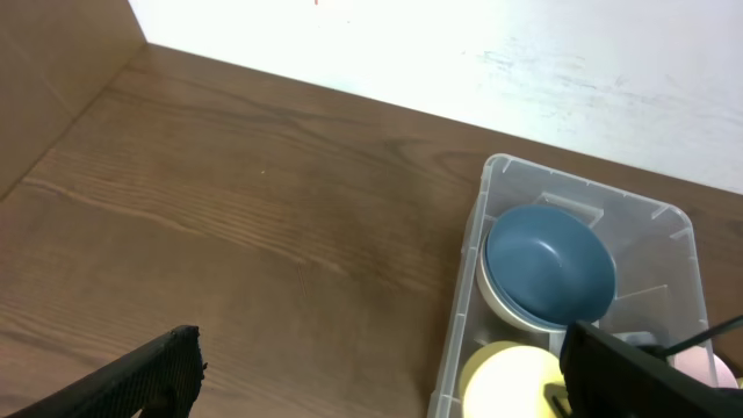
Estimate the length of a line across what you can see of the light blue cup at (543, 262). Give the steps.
True size ≈ 17.1 cm
Endpoints: (499, 218), (598, 317)
Apparent size = √((598 - 499)² + (317 - 218)²) = 140 px
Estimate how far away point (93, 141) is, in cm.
60.7
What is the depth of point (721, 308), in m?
0.580
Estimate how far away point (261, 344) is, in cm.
48.0
